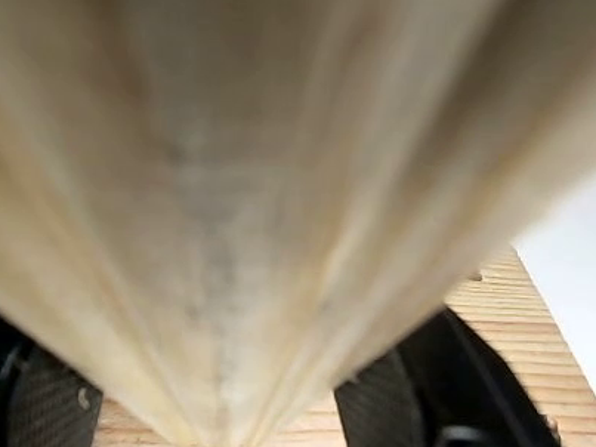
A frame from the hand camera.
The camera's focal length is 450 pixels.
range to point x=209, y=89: 6.1 cm.
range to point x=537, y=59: 7.3 cm.
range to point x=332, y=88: 6.3 cm.
